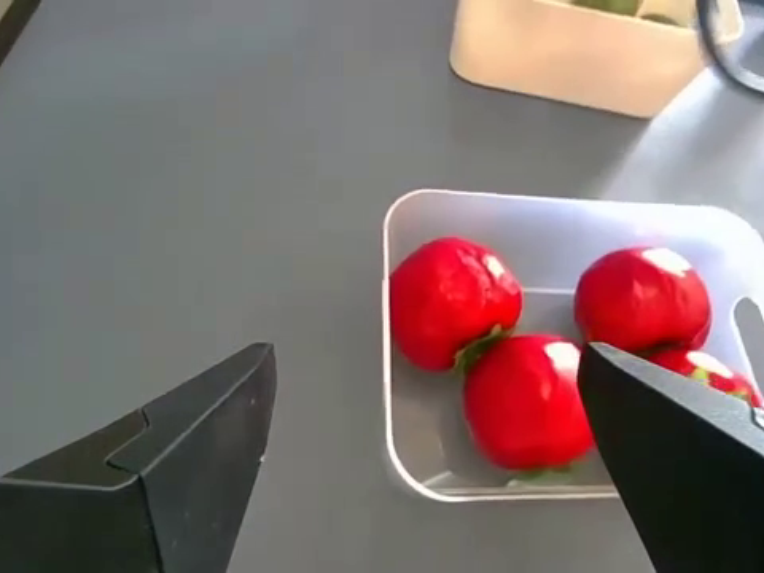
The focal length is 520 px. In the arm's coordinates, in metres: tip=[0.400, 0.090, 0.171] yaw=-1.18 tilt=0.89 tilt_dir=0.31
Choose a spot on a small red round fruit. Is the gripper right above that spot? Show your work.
Small red round fruit: at (452, 285)
Where the gripper would land: (377, 498)
Error right in the picture ≈ 0.028 m
Error up in the picture ≈ 0.085 m
Picture right, in the arm's axes = (cos(yaw), sin(yaw)) = (cos(-1.18), sin(-1.18)) = (0.381, -0.925)
Picture up, in the arm's axes = (-sin(yaw), cos(yaw)) = (0.925, 0.381)
Move = error right × picture right + error up × picture up = 0.028 × (0.381, -0.925) + 0.085 × (0.925, 0.381) = (0.089, 0.006) m
Target = tip + move = (0.400, 0.090) + (0.089, 0.006) = (0.489, 0.096) m
Distance to move = √(0.089² + 0.006²) = 0.089 m
Lined up (within 0.02 m)? 0.089 ≥ 0.02, so no
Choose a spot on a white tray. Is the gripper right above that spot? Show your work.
White tray: at (573, 229)
Where the gripper would land: (377, 498)
Error right in the picture ≈ 0.098 m
Error up in the picture ≈ 0.127 m
Picture right, in the arm's axes = (cos(yaw), sin(yaw)) = (cos(-1.18), sin(-1.18)) = (0.381, -0.925)
Picture up, in the arm's axes = (-sin(yaw), cos(yaw)) = (0.925, 0.381)
Move = error right × picture right + error up × picture up = 0.098 × (0.381, -0.925) + 0.127 × (0.925, 0.381) = (0.155, -0.042) m
Target = tip + move = (0.400, 0.090) + (0.155, -0.042) = (0.555, 0.048) m
Distance to move = √(0.155² + (-0.042)²) = 0.161 m
Lined up (within 0.02 m)? 0.161 ≥ 0.02, so no
